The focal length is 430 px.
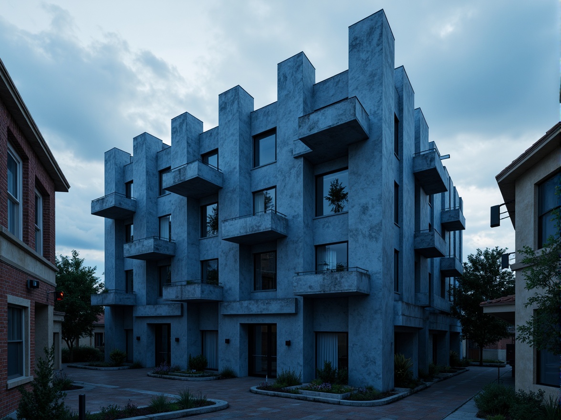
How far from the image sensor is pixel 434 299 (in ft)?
90.0

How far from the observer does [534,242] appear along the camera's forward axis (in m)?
13.7

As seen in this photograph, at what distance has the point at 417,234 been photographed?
82.2ft

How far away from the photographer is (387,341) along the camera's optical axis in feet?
62.7

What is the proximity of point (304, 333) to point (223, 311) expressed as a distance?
5.70m

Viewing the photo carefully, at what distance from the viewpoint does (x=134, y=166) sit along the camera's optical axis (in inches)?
1265

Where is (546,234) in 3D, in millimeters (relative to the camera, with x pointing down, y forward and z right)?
(765, 13375, 8301)

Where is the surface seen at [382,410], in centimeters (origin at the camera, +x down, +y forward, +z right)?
(708, 1516, 360)

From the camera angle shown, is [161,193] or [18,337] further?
[161,193]

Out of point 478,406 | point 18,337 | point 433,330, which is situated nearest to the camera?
point 18,337

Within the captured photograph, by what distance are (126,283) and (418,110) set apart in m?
24.6

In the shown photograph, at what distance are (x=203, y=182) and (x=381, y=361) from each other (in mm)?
13757

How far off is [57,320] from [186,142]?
12977 mm

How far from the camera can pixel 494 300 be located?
58.7 ft

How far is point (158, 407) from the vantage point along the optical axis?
527 inches

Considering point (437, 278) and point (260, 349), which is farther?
point (437, 278)

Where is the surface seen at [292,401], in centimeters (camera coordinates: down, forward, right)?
(743, 1670, 47)

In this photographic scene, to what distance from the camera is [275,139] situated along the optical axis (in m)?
24.8

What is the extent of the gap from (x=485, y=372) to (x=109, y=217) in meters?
30.6

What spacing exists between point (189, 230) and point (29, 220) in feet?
47.3

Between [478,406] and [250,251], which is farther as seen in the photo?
[250,251]

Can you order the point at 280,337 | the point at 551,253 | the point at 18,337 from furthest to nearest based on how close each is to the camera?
the point at 280,337
the point at 18,337
the point at 551,253

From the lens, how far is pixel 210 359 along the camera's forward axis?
26.3 m
